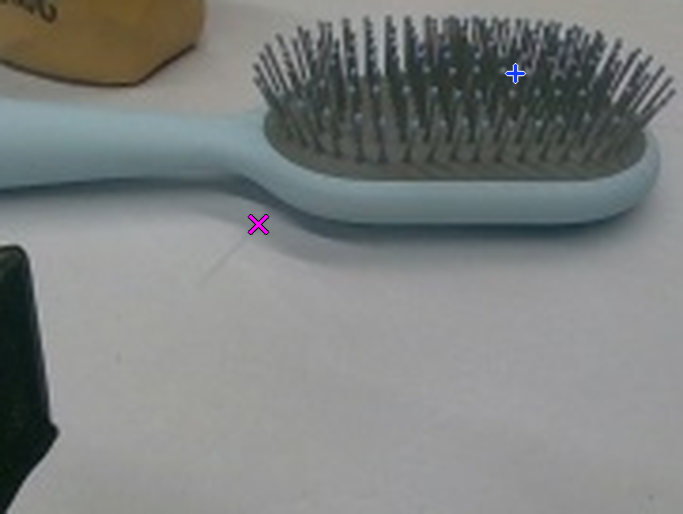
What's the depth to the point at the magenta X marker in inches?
9.0
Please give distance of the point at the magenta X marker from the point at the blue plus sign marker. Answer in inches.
3.2
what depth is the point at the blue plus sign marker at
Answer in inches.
8.6
